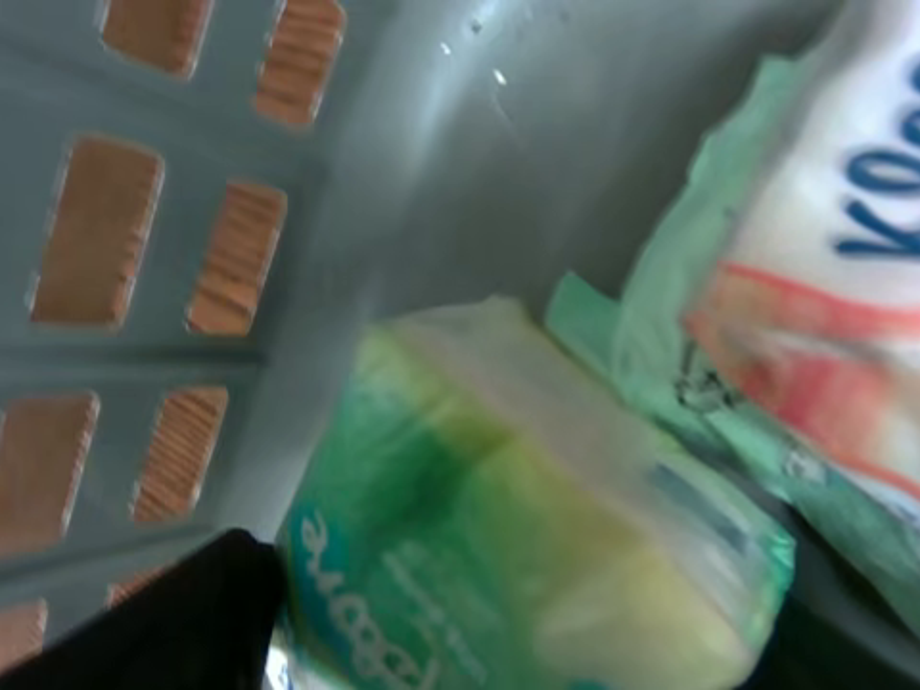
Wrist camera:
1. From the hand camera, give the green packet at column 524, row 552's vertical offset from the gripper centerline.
2.6 cm up
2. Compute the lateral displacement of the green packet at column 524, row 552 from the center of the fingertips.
0.6 cm right
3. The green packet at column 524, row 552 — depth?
about 6.3 cm
